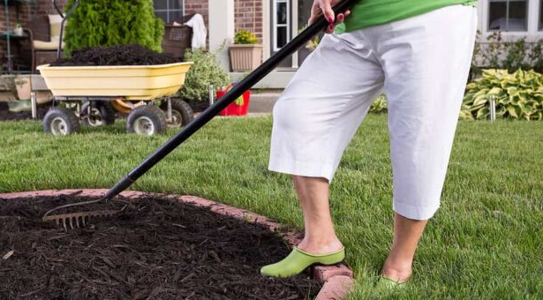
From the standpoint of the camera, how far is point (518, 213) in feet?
9.10

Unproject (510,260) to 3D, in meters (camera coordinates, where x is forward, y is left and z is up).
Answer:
(2.20, -0.77, -0.36)

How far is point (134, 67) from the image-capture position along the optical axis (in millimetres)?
5077

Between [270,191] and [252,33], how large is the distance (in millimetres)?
7212

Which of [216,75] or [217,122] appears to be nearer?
[217,122]

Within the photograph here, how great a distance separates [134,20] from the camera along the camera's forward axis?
6.46 meters

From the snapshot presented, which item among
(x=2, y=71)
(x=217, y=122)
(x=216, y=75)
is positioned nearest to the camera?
(x=217, y=122)

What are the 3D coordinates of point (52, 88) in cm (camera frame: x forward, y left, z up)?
(537, 170, 48)

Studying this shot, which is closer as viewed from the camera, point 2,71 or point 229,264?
point 229,264

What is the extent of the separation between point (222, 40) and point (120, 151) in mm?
5115

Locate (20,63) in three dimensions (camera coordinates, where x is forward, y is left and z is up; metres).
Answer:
(11.21, 4.07, 1.41)

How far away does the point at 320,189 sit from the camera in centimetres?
207

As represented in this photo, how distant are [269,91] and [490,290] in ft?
22.2

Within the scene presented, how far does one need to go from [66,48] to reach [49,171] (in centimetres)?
331

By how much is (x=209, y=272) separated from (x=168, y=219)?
63 centimetres

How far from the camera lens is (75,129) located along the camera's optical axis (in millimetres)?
5407

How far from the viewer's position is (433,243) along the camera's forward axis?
7.93 feet

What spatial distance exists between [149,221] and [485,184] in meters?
1.67

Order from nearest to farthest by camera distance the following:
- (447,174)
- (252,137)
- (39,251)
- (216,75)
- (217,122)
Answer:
(39,251)
(447,174)
(252,137)
(217,122)
(216,75)

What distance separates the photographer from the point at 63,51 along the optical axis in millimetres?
7697

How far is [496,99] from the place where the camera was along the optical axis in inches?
267

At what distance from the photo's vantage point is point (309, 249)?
2.16 metres

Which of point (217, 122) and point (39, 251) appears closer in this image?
point (39, 251)
